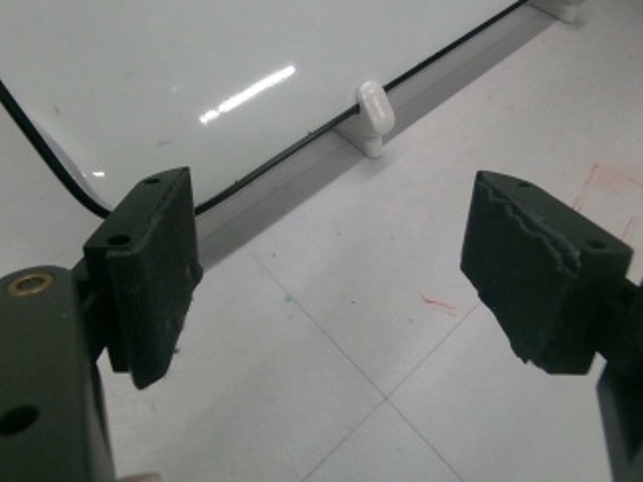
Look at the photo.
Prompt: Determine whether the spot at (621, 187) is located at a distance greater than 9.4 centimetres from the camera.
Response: Yes.

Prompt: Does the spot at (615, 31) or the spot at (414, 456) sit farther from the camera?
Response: The spot at (615, 31).

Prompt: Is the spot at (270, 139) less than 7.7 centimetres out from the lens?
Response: No.

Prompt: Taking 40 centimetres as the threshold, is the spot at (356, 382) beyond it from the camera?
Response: No.

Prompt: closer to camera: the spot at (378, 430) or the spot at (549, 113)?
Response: The spot at (378, 430).

